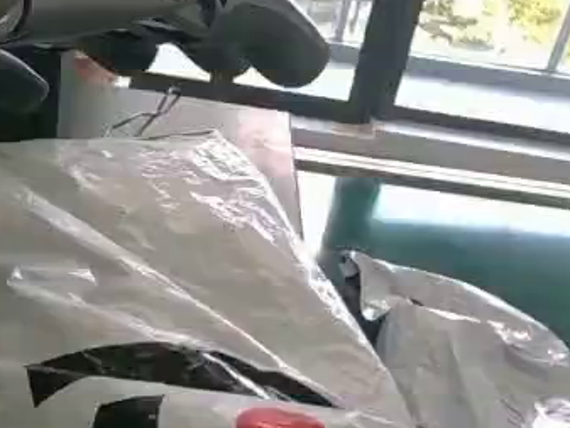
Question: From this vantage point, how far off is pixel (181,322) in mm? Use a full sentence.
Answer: The picture puts pixel (181,322) at a depth of 219 millimetres.

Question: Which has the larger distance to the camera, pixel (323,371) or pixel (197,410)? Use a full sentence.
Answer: Of pixel (323,371) and pixel (197,410), the one farther from the camera is pixel (323,371).

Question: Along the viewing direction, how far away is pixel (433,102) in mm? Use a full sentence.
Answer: The picture puts pixel (433,102) at a depth of 2966 millimetres.

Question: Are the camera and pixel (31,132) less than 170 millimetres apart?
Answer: no

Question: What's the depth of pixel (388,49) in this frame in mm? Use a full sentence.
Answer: In camera coordinates, pixel (388,49) has a depth of 2704 millimetres.

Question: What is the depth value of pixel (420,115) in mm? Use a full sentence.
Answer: Seen from the camera, pixel (420,115) lies at a depth of 2918 millimetres.

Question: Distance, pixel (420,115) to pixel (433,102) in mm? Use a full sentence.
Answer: The straight-line distance between pixel (420,115) and pixel (433,102) is 94 millimetres.

